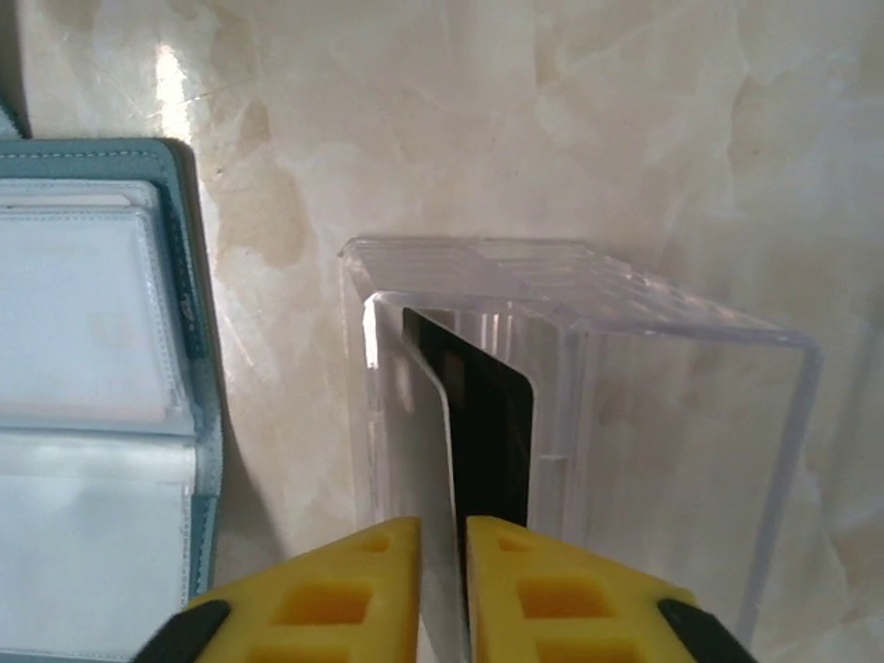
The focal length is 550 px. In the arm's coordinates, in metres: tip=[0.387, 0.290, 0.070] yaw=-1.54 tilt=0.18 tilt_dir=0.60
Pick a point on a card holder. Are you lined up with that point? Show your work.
Card holder: at (112, 442)
Going straight down, the gripper lands at: (464, 403)
Gap right in the image ≈ -0.099 m
Gap up in the image ≈ -0.012 m
Image right, in the arm's axes = (cos(yaw), sin(yaw)) = (cos(-1.54), sin(-1.54)) = (0.031, -1.000)
Image up, in the arm's axes = (-sin(yaw), cos(yaw)) = (1.000, 0.031)
Move = gap right × image right + gap up × image up = -0.099 × (0.031, -1.000) + (-0.012) × (1.000, 0.031) = (-0.015, 0.099) m
Goal = tip + move = (0.387, 0.290) + (-0.015, 0.099) = (0.372, 0.389) m
Length of the move = √((-0.015)² + 0.099²) = 0.100 m
Lined up (within 0.02 m)? 0.100 ≥ 0.02, so no
